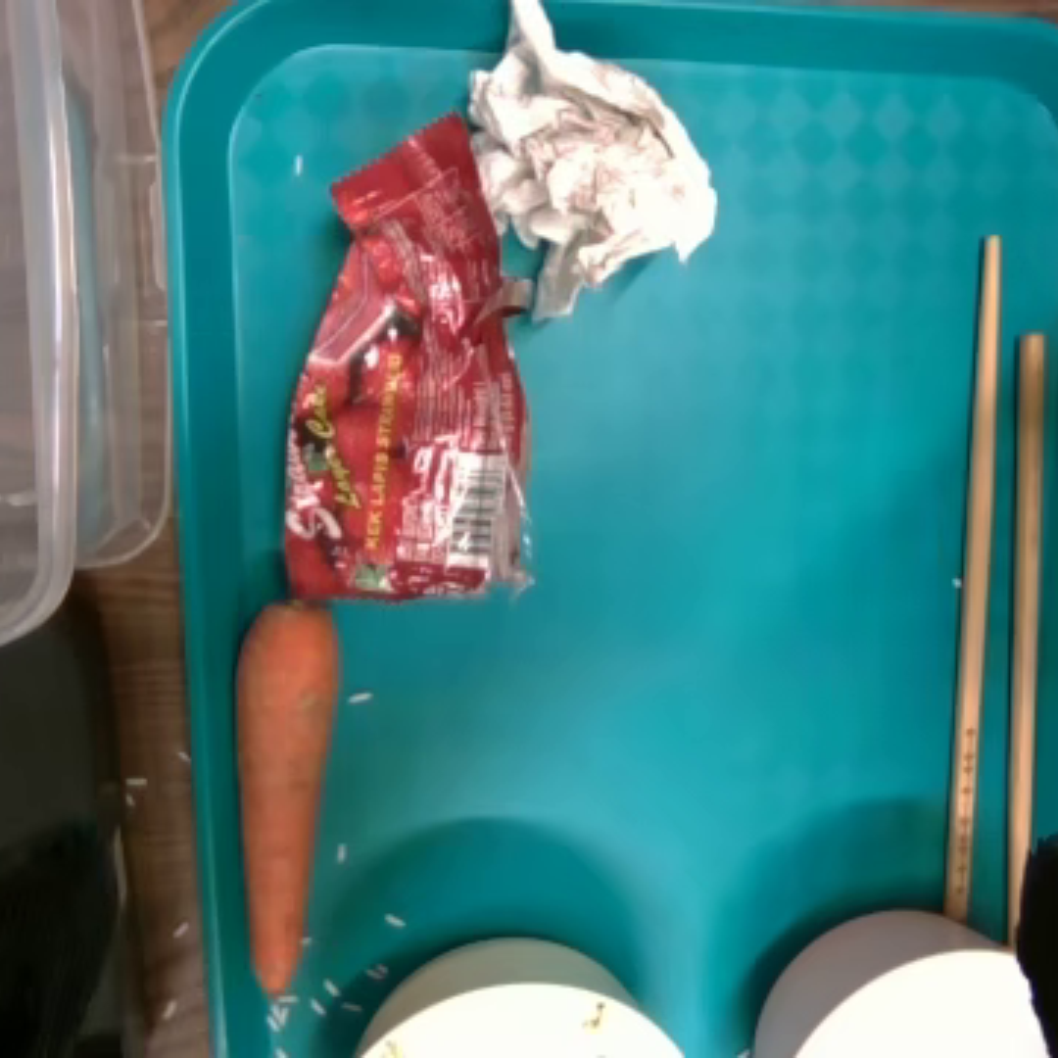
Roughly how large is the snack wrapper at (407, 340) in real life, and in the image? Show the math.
Real size ≈ 13.0 cm
Edge pixels: (407, 142), (407, 598)
Size in pixels = 598 - 142 = 456 px
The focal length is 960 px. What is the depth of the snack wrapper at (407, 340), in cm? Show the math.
Distance = focal length × real size / size in pixels = 960 × 13.0 / 456 = 27.4 cm
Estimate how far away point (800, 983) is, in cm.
32.4
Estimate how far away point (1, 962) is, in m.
0.077
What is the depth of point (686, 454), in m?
0.313
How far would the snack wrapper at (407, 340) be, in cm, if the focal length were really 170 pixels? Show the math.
Distance = focal length × real size / size in pixels = 170 × 13.0 / 456 = 4.8 cm
